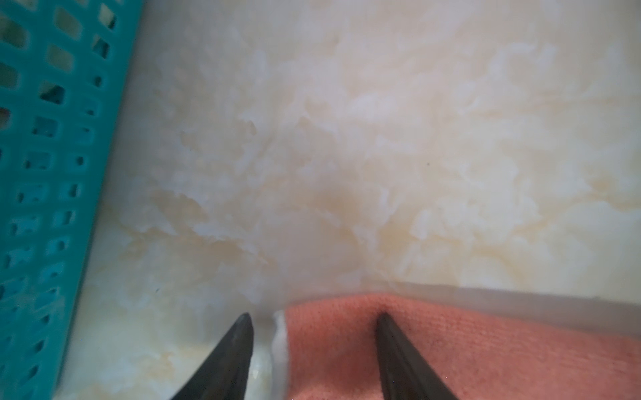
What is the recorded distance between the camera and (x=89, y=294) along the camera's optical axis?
0.349 feet

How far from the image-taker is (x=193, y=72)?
98 mm

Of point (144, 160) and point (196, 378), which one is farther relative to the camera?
point (144, 160)

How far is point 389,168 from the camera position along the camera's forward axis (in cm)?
9.1

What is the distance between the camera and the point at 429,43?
8.8cm

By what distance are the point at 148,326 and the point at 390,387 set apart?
107 millimetres

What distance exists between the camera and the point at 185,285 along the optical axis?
4.00 inches

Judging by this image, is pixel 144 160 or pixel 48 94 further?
pixel 144 160

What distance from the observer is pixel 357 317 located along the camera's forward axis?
92mm

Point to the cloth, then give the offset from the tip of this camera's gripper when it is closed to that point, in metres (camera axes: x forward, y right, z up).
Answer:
(346, 346), offset (-0.002, 0.015, -0.006)

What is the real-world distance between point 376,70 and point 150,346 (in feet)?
0.50

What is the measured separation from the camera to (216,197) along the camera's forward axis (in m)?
0.10

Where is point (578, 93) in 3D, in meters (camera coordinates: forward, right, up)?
(0.084, 0.099, 0.037)

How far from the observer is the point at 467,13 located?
8.6 cm

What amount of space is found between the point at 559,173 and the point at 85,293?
0.21 m

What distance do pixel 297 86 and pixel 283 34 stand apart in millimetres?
21

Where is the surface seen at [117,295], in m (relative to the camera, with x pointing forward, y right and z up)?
(0.105, -0.092, -0.042)

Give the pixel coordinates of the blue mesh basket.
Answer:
(45, 173)
